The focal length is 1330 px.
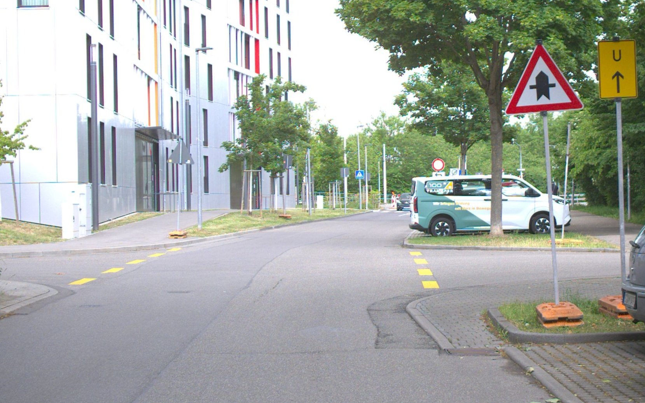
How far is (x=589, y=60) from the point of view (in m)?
34.1

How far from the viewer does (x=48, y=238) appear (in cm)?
3752

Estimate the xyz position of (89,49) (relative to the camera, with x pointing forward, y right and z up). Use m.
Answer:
(43.23, -7.55, 4.87)

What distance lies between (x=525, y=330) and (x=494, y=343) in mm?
442

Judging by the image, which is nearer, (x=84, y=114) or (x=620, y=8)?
(x=620, y=8)

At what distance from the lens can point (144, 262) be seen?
1136 inches

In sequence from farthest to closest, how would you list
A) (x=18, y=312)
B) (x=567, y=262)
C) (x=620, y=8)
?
(x=620, y=8) → (x=567, y=262) → (x=18, y=312)

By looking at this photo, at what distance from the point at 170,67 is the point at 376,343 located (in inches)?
2085

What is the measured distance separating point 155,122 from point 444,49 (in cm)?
2551

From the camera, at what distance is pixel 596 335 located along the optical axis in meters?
13.2

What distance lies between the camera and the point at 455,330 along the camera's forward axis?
578 inches

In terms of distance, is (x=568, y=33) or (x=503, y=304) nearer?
(x=503, y=304)

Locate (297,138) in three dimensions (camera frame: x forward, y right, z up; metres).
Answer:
(57.81, -1.09, 2.73)

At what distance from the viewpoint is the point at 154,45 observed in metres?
60.3

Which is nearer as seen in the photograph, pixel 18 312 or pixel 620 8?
pixel 18 312

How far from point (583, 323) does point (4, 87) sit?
32.6m

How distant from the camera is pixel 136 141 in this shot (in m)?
53.5

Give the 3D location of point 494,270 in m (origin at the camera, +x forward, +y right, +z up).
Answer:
(25.02, 3.23, -1.29)

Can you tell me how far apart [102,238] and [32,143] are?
12.4ft

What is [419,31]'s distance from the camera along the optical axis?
33943 millimetres

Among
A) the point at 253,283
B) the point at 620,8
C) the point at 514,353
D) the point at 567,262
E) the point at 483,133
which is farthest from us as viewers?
the point at 483,133

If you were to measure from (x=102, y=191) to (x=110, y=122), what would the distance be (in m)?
2.83

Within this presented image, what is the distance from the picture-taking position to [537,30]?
110 ft
